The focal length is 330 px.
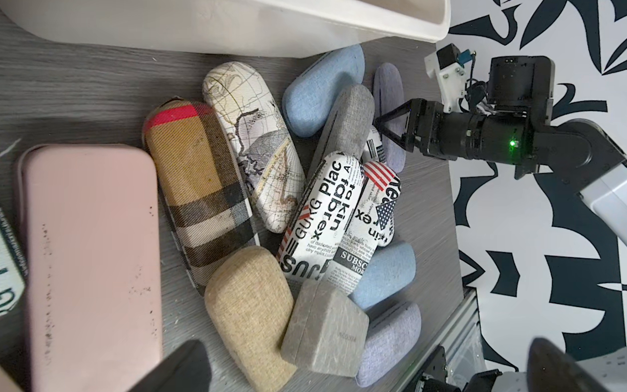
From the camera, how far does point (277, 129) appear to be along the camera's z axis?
324 millimetres

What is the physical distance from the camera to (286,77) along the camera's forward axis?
0.382m

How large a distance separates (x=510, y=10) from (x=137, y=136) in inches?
29.04

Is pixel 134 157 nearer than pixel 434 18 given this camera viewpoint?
Yes

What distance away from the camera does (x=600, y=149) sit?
29.3cm

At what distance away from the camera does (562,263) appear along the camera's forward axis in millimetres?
660

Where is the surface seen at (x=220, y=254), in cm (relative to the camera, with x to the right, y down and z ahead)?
(-7.2, 4.3, 28.4)

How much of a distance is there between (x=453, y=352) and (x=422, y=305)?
0.559 feet

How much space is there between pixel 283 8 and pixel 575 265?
77.9cm

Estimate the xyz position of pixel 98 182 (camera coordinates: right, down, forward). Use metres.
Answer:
(-0.133, -0.009, 0.231)

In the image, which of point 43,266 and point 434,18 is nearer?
point 43,266

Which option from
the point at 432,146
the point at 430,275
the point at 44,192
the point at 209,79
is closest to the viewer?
the point at 44,192

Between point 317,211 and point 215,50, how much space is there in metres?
0.162

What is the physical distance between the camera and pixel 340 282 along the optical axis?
38.7cm

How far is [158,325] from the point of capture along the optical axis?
0.259 meters

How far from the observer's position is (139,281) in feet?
0.818

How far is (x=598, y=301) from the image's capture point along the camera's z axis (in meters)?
0.626

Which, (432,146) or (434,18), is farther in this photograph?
(432,146)

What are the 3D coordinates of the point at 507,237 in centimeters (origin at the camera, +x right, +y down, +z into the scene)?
(45.3, 8.9, 72.8)

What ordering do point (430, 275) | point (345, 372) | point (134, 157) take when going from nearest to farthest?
point (134, 157), point (345, 372), point (430, 275)

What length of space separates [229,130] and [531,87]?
318 millimetres

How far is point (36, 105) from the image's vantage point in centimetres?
23.7

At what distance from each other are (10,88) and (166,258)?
0.143 m
